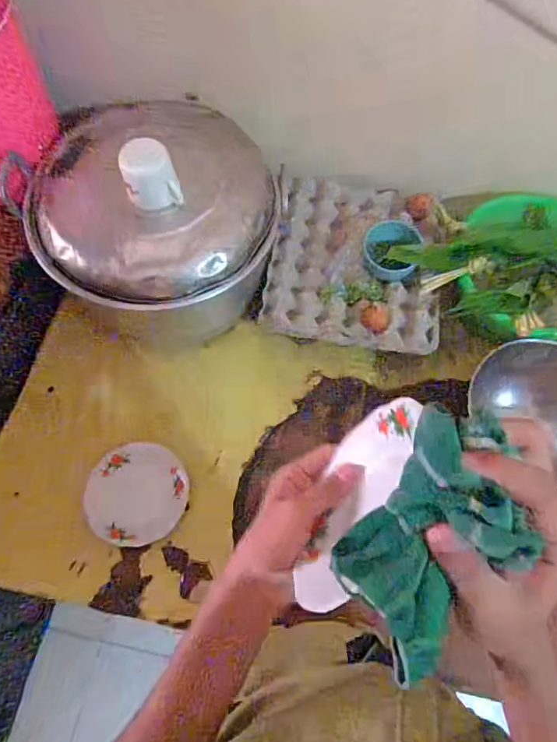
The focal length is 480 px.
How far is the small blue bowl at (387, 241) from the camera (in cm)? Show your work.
Edge pixels: (392, 219), (392, 283)
Actual size ~ 10.6 cm
Apparent size = 283 - 219 = 64 px
Depth = focal length * actual size / apparent size = 480 * 10.6 / 64 = 79.5 cm
